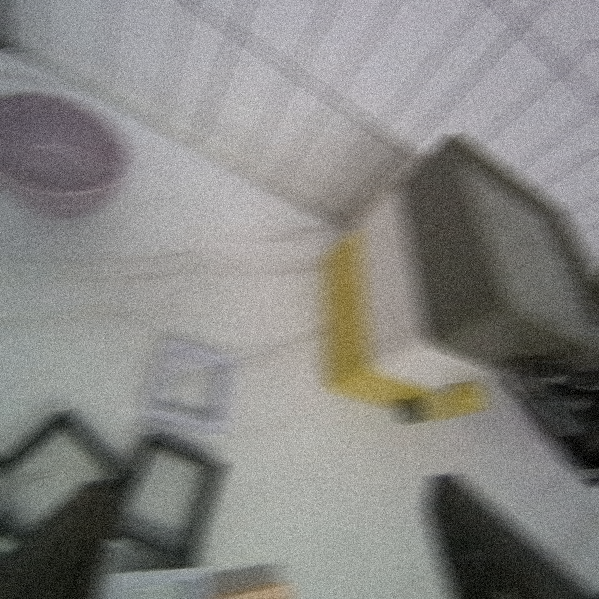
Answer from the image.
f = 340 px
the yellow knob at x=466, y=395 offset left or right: Right by 20.7 cm
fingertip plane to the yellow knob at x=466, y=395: 19.9 cm
